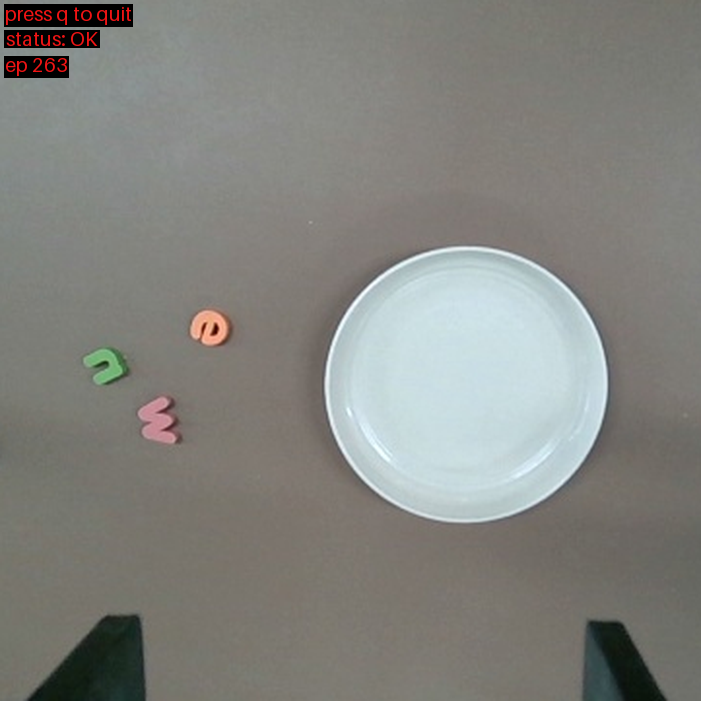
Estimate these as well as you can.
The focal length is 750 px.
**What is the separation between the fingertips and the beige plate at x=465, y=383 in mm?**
That's about 389 millimeters.

